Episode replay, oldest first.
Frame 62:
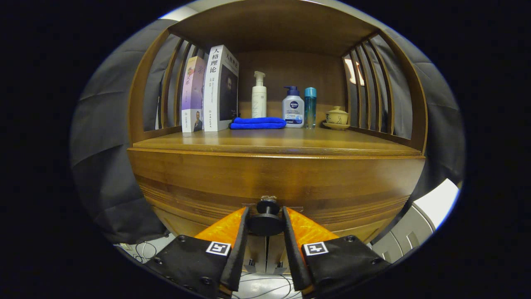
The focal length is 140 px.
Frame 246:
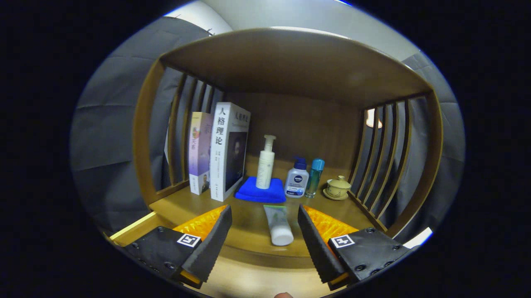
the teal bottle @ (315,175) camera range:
37.3 centimeters
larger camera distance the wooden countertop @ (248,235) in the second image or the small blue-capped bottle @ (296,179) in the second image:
the small blue-capped bottle
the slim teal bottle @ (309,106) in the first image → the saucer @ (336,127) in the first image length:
10.3 centimeters
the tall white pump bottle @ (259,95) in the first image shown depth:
34.6 centimeters
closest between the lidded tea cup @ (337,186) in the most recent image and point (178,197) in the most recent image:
point (178,197) in the most recent image
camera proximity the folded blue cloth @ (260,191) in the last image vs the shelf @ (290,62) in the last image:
the shelf
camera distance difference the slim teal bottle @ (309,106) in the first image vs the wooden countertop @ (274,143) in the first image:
20.7 centimeters
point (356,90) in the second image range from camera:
27.2 centimeters
